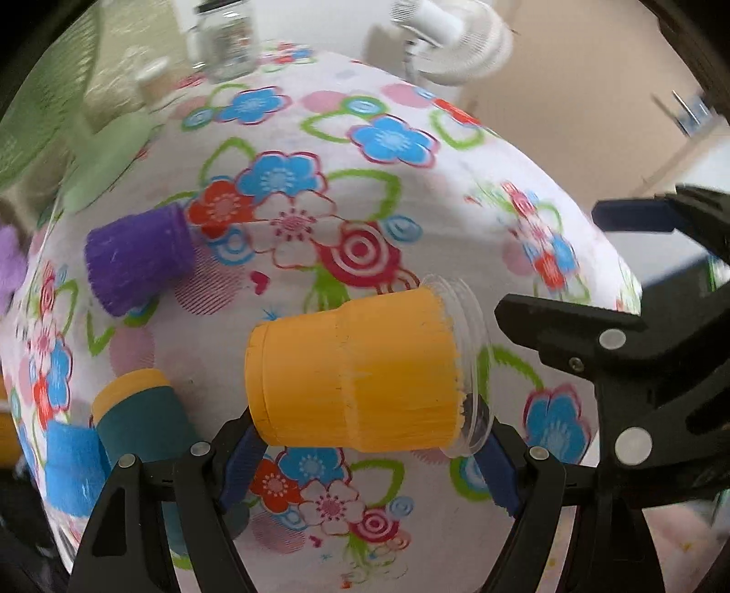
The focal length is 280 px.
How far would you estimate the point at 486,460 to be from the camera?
0.261 ft

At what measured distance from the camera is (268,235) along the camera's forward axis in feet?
0.63

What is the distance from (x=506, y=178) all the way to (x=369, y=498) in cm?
30.0

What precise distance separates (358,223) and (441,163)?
0.355ft

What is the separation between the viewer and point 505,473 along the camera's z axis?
6.6cm

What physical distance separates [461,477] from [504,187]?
0.25 meters

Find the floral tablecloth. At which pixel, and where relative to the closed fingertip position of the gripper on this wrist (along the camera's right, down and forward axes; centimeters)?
[410,219], offset (3.4, -11.1, 7.4)

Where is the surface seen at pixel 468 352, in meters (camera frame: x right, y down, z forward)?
(0.032, 0.011, 0.083)

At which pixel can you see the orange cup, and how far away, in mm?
[356, 370], 85 mm

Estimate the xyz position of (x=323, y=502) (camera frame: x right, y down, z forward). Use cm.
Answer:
(-2.8, 11.9, 15.1)

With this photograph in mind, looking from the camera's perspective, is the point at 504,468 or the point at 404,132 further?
the point at 404,132

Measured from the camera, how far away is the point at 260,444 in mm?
90

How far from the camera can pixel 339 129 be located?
8.92 inches

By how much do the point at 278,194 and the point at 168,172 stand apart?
14.1 centimetres

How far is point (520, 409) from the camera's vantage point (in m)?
0.17

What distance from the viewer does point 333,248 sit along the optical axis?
19.3 cm

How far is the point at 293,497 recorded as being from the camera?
150mm

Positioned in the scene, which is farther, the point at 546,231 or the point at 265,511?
the point at 546,231
